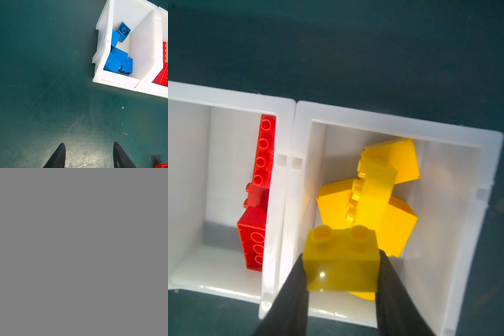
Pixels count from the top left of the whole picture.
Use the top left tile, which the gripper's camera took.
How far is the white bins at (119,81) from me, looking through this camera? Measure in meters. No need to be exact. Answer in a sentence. That's 0.20 meters.
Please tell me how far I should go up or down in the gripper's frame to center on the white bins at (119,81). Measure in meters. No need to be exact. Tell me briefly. Just 0.01 meters up.
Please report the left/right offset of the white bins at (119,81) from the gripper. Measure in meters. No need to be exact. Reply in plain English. 0.07 meters right to line up with the white bins at (119,81).
